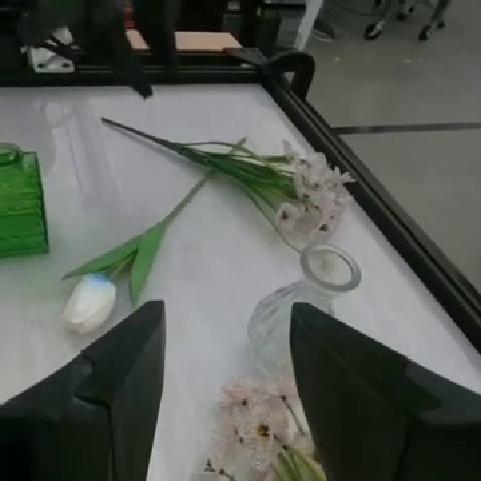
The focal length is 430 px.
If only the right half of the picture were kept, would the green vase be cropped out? yes
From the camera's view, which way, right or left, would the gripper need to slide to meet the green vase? left
